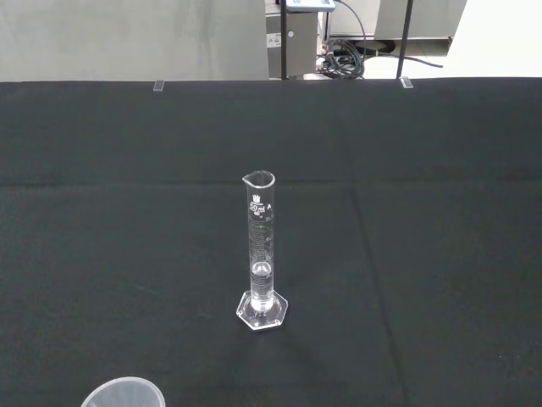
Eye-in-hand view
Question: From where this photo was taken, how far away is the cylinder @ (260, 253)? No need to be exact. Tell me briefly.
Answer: The cylinder @ (260, 253) sits about 54 centimeters away.

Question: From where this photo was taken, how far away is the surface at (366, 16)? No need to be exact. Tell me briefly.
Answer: Maybe 263 centimeters.

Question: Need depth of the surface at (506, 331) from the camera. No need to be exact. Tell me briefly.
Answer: The camera is 60 centimeters from the surface at (506, 331).

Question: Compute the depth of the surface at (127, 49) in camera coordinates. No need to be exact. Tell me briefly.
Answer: Roughly 169 centimeters.

